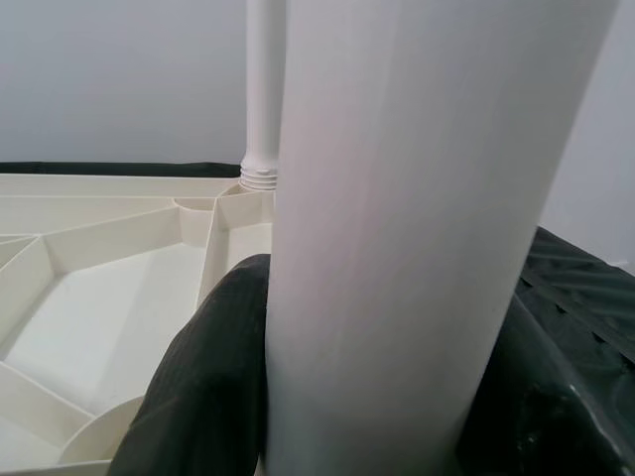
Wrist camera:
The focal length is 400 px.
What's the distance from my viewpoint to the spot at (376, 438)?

Approximately 5.7 centimeters.

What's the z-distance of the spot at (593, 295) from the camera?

Approximately 28.0 centimeters.

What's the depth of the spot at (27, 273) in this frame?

Approximately 26.8 centimeters.

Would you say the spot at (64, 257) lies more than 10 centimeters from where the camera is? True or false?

True.

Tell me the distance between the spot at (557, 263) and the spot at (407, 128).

Approximately 32.4 centimeters.

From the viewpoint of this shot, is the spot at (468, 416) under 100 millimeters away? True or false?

True.

